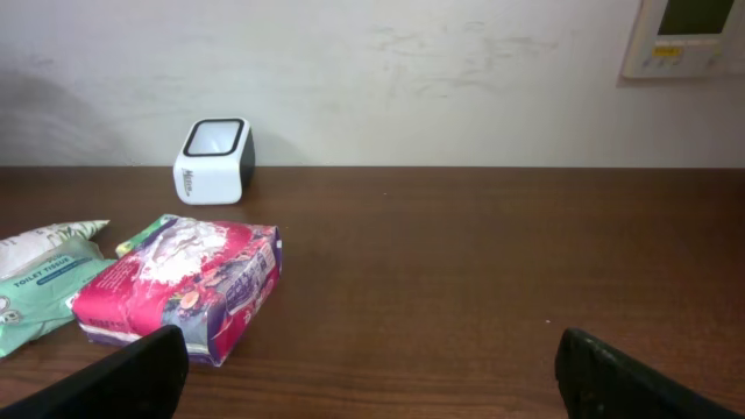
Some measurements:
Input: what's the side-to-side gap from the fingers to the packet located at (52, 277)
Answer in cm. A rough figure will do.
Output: Left by 28cm
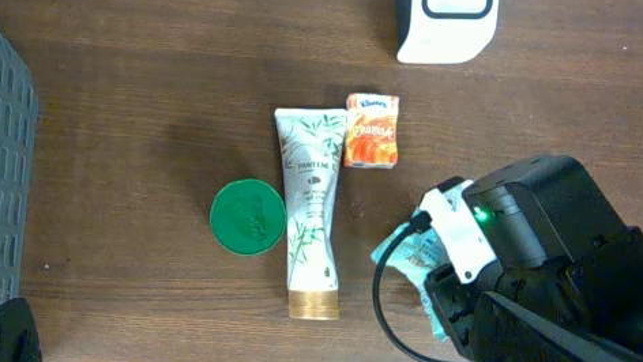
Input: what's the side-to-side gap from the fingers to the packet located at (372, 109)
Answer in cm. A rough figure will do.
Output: Right by 12cm
